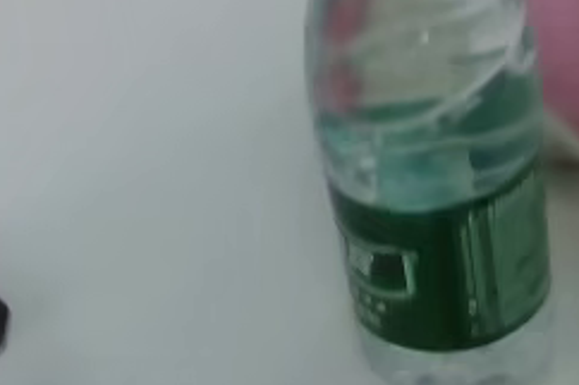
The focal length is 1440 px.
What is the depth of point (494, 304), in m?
0.395
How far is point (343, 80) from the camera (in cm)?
35.3
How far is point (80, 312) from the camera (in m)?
0.486
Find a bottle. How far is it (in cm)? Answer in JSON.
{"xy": [422, 56], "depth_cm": 34.5}
